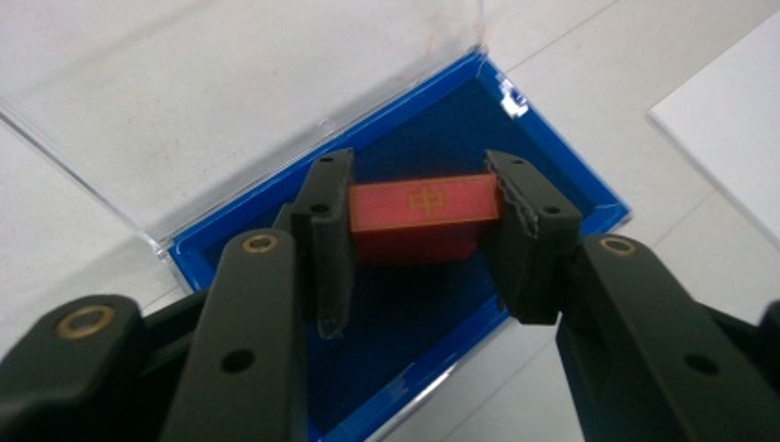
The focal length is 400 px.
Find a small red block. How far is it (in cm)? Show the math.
Position in the image: (418, 216)
Endpoints: (349, 227), (500, 213)
Span in pixels = sqrt((500 - 349)^2 + (227 - 213)^2) = 152 px
Physical span ≈ 3.1 cm
Depth = focal length * physical span / span in pixels = 400 * 3.1 / 152 = 8.2 cm
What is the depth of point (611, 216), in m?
0.137
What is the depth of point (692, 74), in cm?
17.8
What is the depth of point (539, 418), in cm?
13.1
